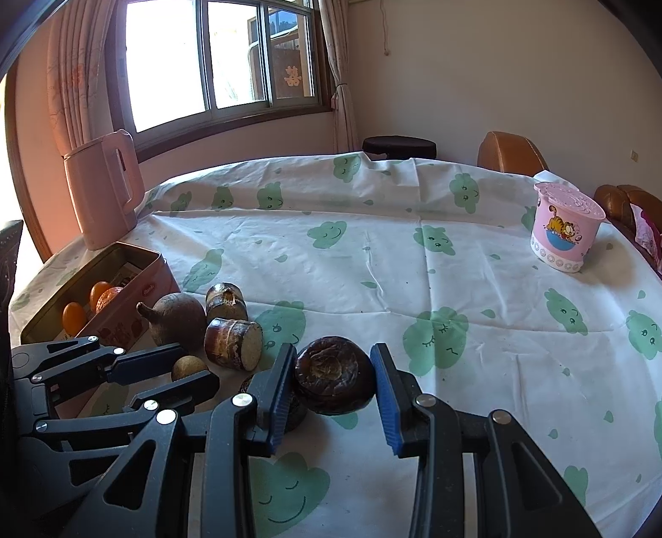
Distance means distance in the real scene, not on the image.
The Euclidean distance from the spot at (377, 178) to the spot at (220, 393) measures 31.8 centimetres.
The scene depth at the spot at (345, 302) is 20.8 centimetres.
Relative to the camera, the spot at (127, 296) sits at a depth of 17.4 centimetres.
